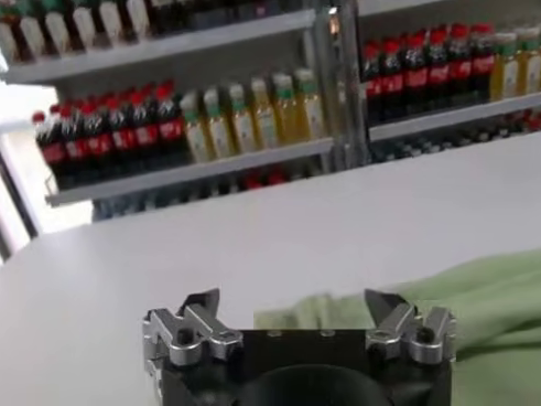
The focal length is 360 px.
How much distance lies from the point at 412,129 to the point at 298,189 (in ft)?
2.333

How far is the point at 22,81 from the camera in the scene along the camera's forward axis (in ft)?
3.304

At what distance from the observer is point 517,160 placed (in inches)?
20.63

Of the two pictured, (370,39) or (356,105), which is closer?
(356,105)

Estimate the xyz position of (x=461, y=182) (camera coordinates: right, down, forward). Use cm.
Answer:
(26.3, -2.8, 49.5)

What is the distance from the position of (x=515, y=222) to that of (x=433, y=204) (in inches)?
3.60

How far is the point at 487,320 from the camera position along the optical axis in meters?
0.263

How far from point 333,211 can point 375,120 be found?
73.8 cm

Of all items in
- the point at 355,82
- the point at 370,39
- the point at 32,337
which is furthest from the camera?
the point at 370,39

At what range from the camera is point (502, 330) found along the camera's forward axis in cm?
26.2

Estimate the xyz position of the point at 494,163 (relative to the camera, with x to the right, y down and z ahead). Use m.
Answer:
(0.330, -0.058, 0.527)

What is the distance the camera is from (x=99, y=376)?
11.49 inches

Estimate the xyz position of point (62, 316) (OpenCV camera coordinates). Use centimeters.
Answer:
(-21.8, 11.8, 37.5)

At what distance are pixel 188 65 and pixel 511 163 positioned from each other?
111.0 cm

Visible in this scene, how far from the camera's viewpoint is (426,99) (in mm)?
1133

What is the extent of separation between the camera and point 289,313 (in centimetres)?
31.7

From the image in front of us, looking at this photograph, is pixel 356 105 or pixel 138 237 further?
pixel 356 105

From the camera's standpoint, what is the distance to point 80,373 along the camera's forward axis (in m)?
0.298

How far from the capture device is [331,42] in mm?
954

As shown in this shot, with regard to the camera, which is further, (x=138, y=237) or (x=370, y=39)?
(x=370, y=39)

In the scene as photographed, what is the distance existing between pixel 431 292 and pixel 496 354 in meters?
0.070

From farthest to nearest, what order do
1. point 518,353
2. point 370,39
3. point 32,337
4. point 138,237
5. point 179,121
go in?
1. point 370,39
2. point 179,121
3. point 138,237
4. point 32,337
5. point 518,353

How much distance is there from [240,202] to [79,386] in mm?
334
